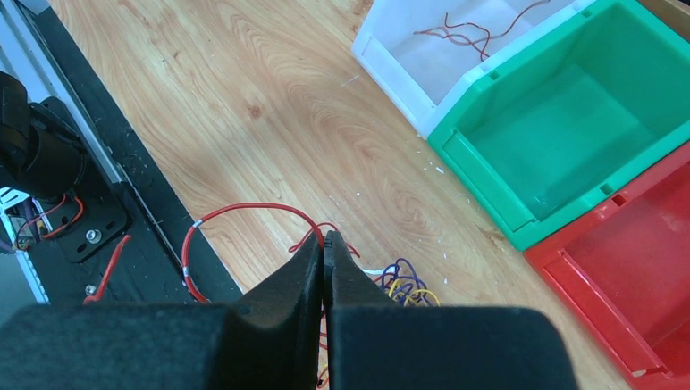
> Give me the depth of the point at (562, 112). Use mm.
354 mm
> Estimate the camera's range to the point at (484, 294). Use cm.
32.1 cm
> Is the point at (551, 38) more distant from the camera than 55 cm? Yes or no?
No
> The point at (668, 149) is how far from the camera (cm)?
25.8 cm
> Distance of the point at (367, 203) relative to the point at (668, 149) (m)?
0.224 m
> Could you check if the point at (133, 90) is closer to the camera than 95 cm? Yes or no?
Yes
